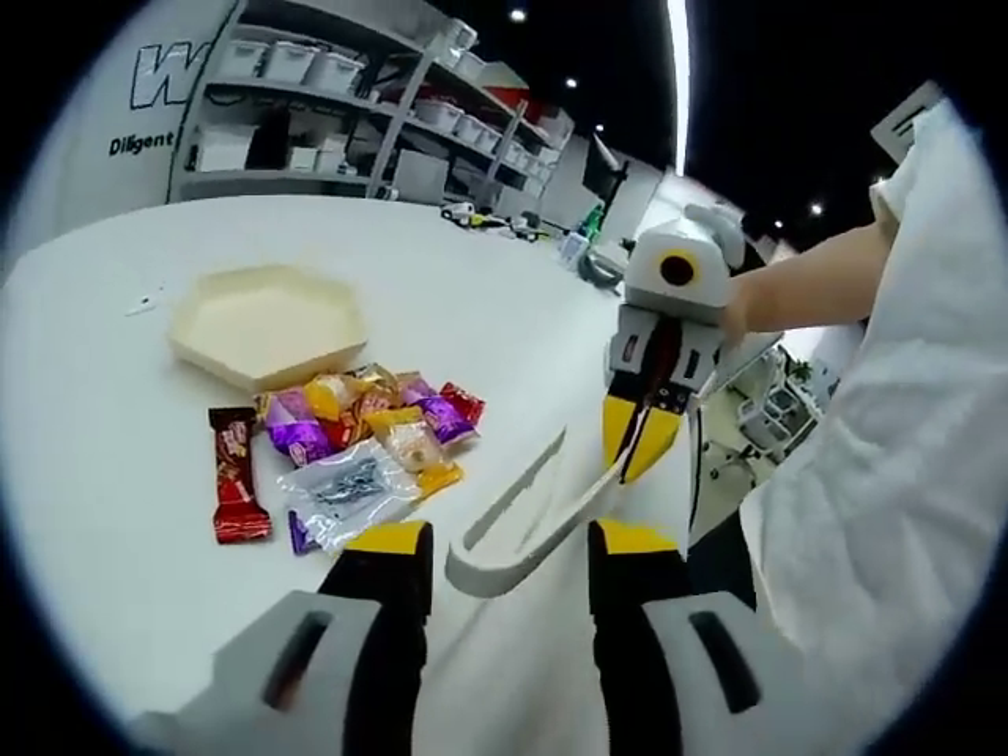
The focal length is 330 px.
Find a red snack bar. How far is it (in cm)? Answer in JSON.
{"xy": [470, 408], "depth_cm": 29.6}
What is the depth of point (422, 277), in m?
0.538
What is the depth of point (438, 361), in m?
0.352
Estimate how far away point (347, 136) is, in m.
1.749
